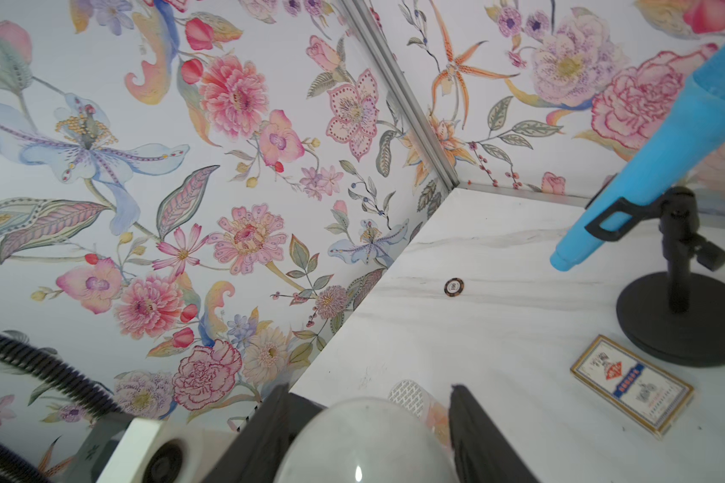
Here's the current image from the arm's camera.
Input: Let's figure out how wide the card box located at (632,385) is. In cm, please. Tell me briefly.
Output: Maybe 5.8 cm.
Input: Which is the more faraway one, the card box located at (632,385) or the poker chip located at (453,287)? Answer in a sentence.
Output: That would be the poker chip.
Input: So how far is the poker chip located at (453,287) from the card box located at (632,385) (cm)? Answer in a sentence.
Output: It comes to 29.3 cm.
